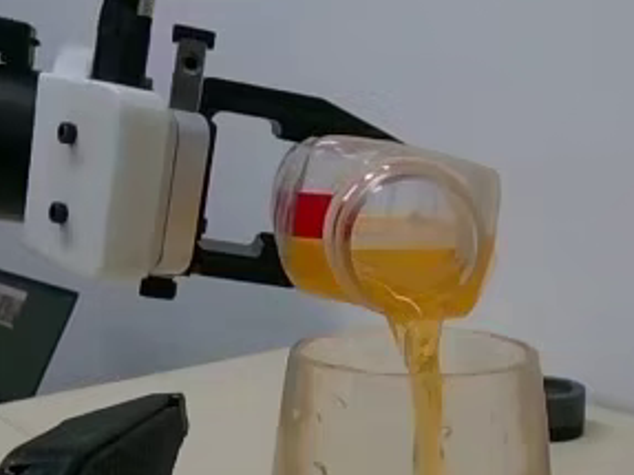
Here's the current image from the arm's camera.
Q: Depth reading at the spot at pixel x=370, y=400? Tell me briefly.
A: 18 cm or so.
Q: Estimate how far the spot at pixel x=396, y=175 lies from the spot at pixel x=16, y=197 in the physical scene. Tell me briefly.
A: They're about 12 cm apart.
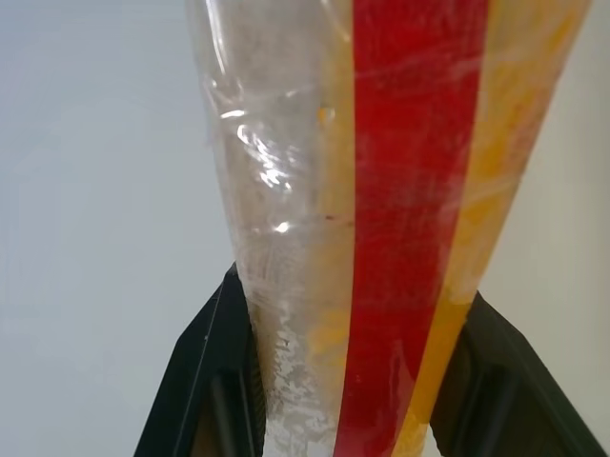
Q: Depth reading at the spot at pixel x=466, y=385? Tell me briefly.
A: 6 cm or so.
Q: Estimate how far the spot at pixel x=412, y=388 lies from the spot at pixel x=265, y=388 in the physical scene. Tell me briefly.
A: They're about 3 cm apart.
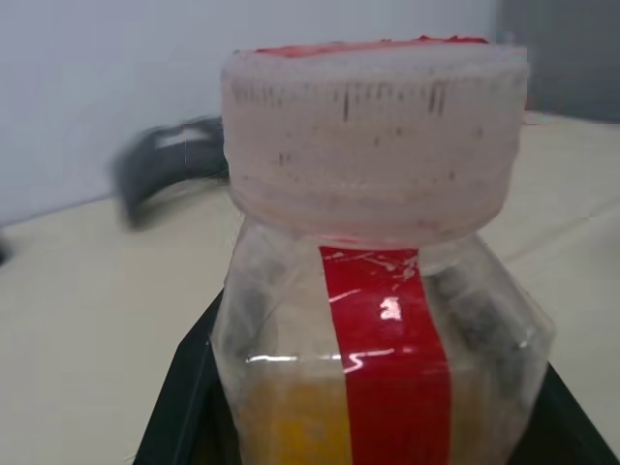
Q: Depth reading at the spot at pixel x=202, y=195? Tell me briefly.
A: 44 cm or so.
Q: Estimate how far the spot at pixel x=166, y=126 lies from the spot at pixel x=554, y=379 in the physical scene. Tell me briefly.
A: They're about 48 cm apart.
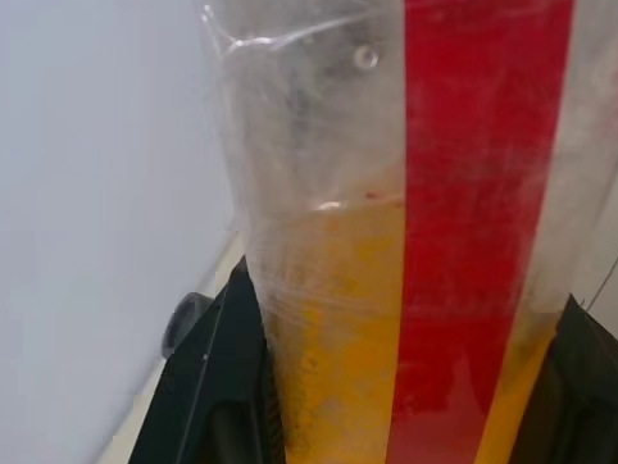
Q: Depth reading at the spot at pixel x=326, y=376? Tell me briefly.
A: 6 cm or so.
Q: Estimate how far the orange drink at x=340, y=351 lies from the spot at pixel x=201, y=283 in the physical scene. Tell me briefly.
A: They're about 47 cm apart.
